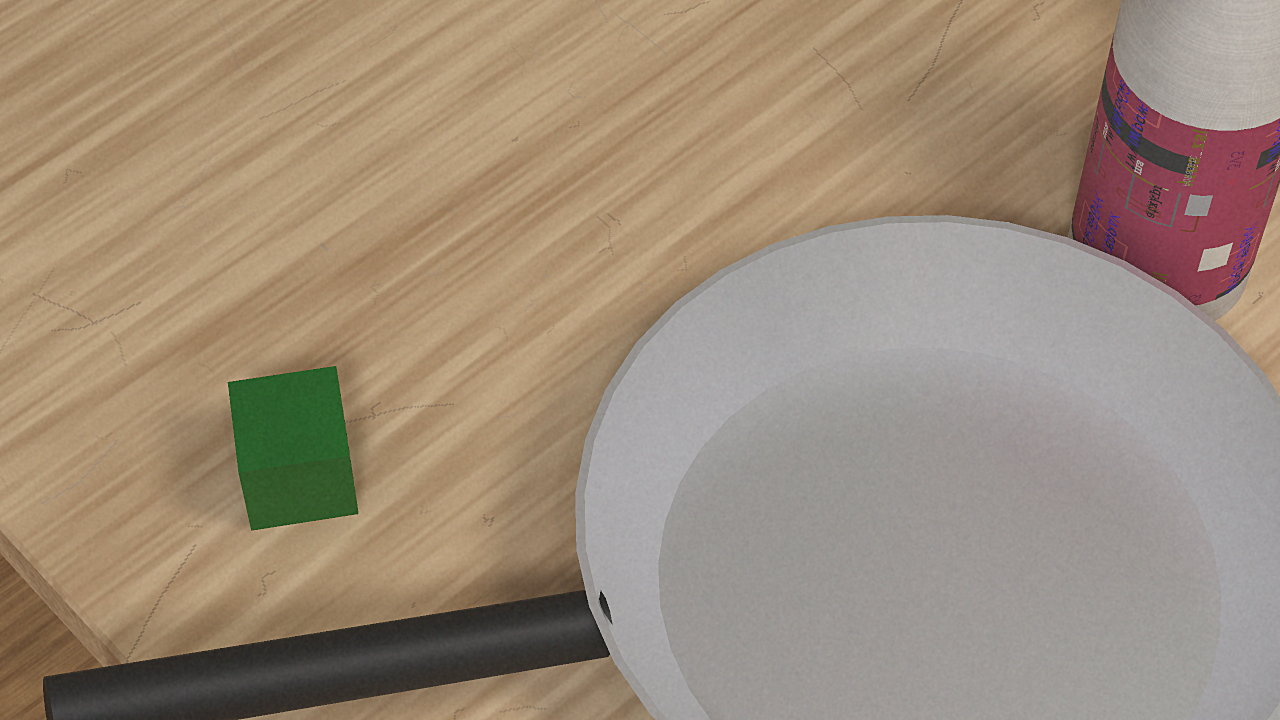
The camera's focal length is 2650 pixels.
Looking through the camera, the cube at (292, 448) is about 866 mm away.
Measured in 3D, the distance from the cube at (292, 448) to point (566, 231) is 151 mm.
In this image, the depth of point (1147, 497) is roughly 895 mm.
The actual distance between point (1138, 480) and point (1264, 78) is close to 148 mm.
